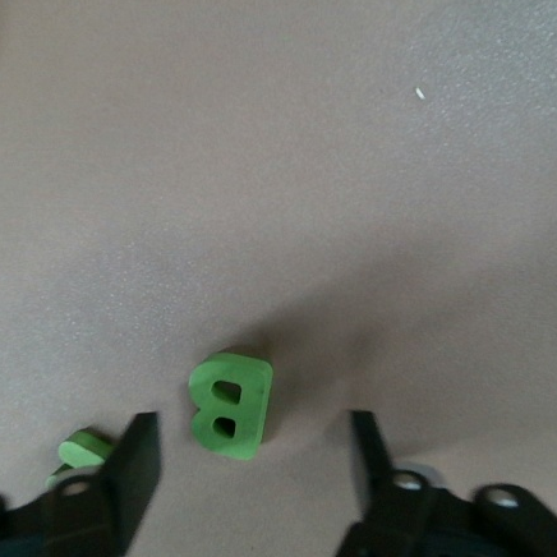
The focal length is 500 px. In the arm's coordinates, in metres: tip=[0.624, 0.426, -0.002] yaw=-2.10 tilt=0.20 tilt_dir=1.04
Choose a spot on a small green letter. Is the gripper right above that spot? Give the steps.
Small green letter: pixel (230, 385)
Going straight down, the gripper lands at: (254, 432)
Error right in the image ≈ -0.006 m
Error up in the image ≈ 0.017 m
Image right, in the arm's axes = (cos(yaw), sin(yaw)) = (cos(-2.10), sin(-2.10)) = (-0.505, -0.863)
Image up, in the arm's axes = (-sin(yaw), cos(yaw)) = (0.863, -0.505)
Move = error right · image right + error up · image up = -0.006 · (-0.505, -0.863) + 0.017 · (0.863, -0.505) = (0.018, -0.003) m
Goal = tip + move = (0.624, 0.426) + (0.018, -0.003) = (0.642, 0.423) m
Length of the move = √(0.018² + (-0.003)²) = 0.018 m
Lined up (within 0.02 m)? 0.018 < 0.02, so yes
